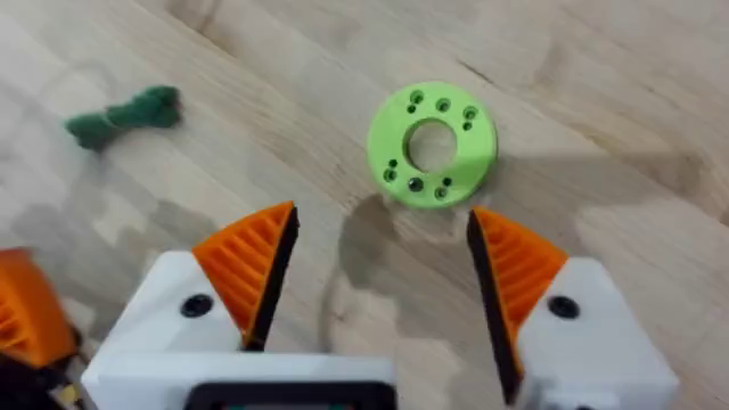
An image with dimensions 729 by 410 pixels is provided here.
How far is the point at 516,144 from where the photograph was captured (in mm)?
291

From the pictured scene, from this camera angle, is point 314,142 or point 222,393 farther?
point 314,142

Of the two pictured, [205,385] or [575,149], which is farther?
[575,149]

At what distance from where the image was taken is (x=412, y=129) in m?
0.297

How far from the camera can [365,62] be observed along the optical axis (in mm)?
315

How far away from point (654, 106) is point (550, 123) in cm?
6.4

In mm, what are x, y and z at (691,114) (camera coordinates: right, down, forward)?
(207, -54, 267)

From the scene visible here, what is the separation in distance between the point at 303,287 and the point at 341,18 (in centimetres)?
21.1

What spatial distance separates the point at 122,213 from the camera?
0.367 m

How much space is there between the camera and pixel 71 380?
0.363 metres

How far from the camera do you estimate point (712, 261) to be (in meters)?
0.267

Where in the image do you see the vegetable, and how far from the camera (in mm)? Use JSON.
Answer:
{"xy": [120, 114], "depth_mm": 335}

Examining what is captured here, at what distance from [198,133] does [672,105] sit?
348 millimetres

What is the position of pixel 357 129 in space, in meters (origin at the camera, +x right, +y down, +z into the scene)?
(-0.009, -0.053, 0.317)

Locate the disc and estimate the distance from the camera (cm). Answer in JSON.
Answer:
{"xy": [431, 142], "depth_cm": 30.3}

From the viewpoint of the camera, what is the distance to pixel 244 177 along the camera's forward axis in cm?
33.9

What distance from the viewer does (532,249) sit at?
17.9cm

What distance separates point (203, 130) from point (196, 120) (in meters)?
0.011

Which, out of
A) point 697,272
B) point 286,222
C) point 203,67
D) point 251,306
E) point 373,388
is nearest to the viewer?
point 373,388
